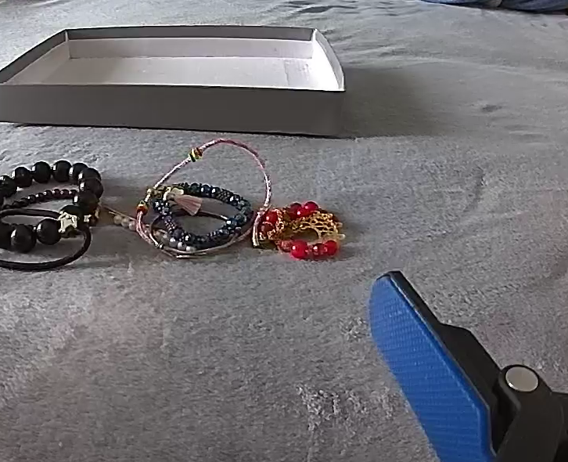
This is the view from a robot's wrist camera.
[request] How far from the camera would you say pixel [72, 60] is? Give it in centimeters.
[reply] 48.6 centimeters from the camera.
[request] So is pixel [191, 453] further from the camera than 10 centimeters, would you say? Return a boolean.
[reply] True
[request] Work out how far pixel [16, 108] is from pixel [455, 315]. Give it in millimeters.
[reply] About 354 millimeters.
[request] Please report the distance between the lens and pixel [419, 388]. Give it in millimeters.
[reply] I'd say 96 millimeters.
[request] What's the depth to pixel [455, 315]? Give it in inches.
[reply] Its depth is about 8.9 inches.
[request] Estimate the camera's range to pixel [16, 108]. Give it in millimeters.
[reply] Approximately 342 millimeters.
